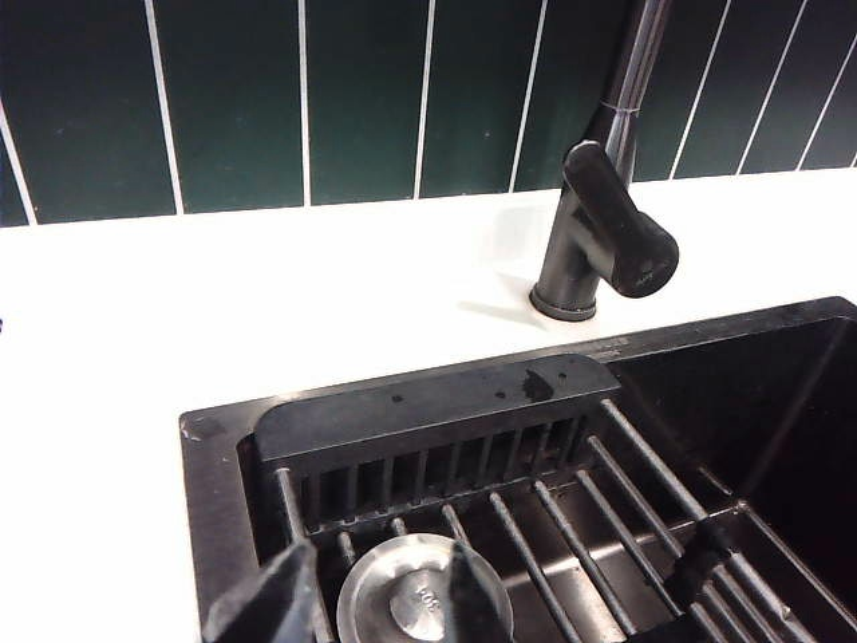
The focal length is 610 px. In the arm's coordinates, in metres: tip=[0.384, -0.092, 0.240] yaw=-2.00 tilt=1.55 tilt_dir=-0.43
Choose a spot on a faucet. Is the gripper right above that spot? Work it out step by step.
Faucet: at (603, 228)
Where the gripper would land: below the image
Gap right in the image: about 0.103 m
Gap up in the image: about 0.269 m
Image right, in the arm's axes = (cos(yaw), sin(yaw)) = (cos(-2.00), sin(-2.00)) = (-0.416, -0.909)
Image up, in the arm's axes = (-sin(yaw), cos(yaw)) = (0.909, -0.416)
Move = gap right * image right + gap up * image up = 0.103 * (-0.416, -0.909) + 0.269 * (0.909, -0.416) = (0.202, -0.206) m
Target = tip + move = (0.384, -0.092) + (0.202, -0.206) = (0.586, -0.298) m
Length of the move = sqrt(0.202^2 + (-0.206)^2) = 0.289 m
Lined up (within 0.02 m)? 0.289 >= 0.02, so no
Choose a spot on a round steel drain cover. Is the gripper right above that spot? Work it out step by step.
Round steel drain cover: at (422, 604)
Where the gripper would land: below the image
Gap right in the image: about 0.009 m
Gap up in the image: about 0.126 m
Image right, in the arm's axes = (cos(yaw), sin(yaw)) = (cos(-2.00), sin(-2.00)) = (-0.416, -0.909)
Image up, in the arm's axes = (-sin(yaw), cos(yaw)) = (0.909, -0.416)
Move = gap right * image right + gap up * image up = 0.009 * (-0.416, -0.909) + 0.126 * (0.909, -0.416) = (0.111, -0.061) m
Target = tip + move = (0.384, -0.092) + (0.111, -0.061) = (0.495, -0.153) m
Length of the move = sqrt(0.111^2 + (-0.061)^2) = 0.127 m
Lined up (within 0.02 m)? 0.127 >= 0.02, so no
